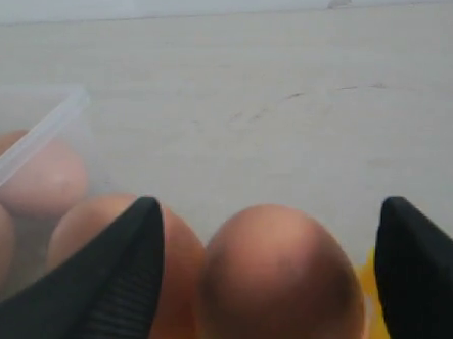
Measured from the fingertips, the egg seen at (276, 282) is 1.6 centimeters away.
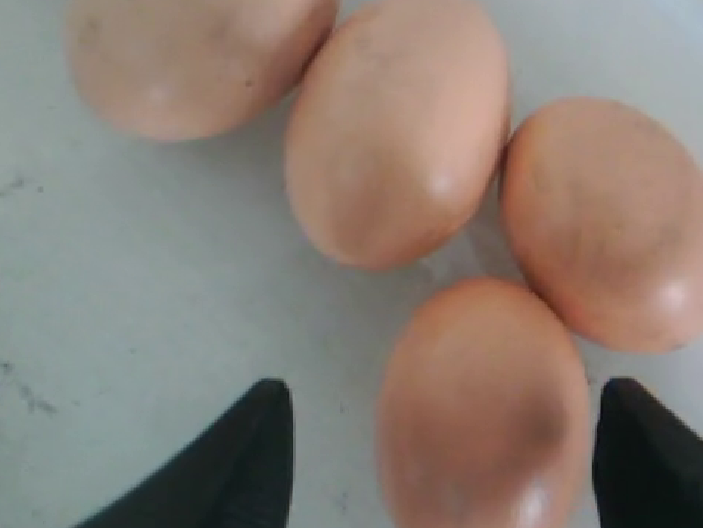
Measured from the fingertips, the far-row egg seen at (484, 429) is 0.7 centimeters away.
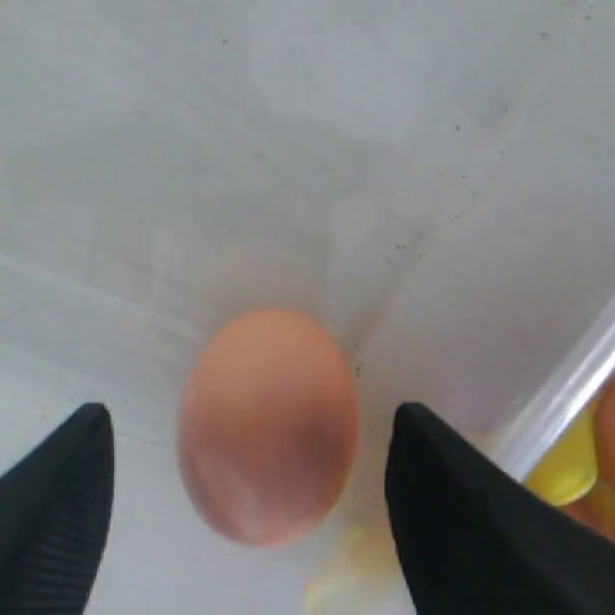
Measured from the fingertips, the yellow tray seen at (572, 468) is 6.5 centimeters away.
